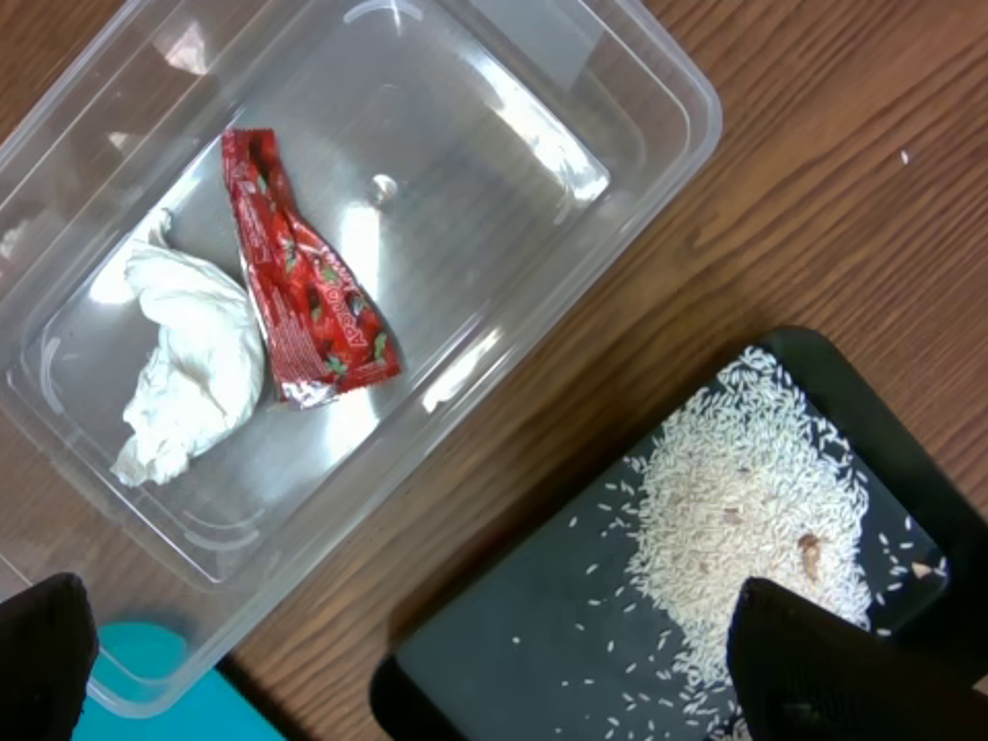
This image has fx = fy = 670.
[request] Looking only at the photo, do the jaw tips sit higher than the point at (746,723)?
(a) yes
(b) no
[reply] a
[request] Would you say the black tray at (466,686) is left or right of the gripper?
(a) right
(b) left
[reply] a
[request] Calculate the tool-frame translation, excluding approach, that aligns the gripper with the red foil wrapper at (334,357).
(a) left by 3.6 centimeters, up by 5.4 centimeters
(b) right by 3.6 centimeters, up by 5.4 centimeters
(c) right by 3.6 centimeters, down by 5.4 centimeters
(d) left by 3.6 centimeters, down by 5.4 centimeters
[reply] d
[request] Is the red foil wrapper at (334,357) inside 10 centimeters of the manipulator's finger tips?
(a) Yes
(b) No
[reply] b
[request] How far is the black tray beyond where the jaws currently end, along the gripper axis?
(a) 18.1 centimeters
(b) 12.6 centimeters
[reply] a
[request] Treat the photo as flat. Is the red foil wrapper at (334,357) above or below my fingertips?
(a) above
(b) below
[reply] a
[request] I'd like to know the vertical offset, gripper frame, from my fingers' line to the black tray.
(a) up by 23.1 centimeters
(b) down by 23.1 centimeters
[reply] b
